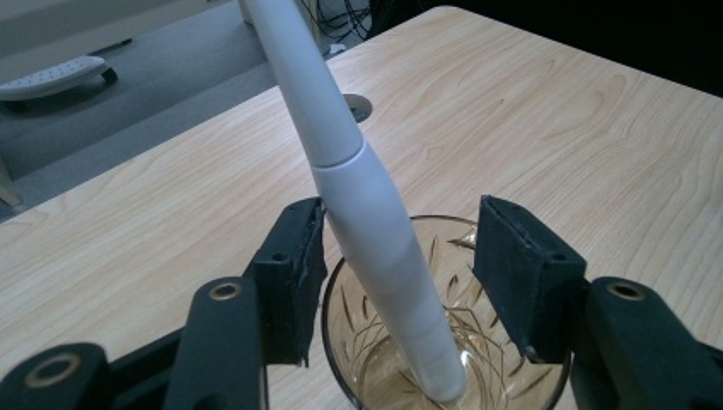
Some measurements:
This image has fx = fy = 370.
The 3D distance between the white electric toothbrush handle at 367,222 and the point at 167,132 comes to 1447 mm.
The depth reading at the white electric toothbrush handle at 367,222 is 90 mm.
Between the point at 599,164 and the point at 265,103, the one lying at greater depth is the point at 265,103.
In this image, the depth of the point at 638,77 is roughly 365 mm.
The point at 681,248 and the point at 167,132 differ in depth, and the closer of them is the point at 681,248.
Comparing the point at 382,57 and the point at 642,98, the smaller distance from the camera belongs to the point at 642,98.
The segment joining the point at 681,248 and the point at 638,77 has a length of 209 mm.
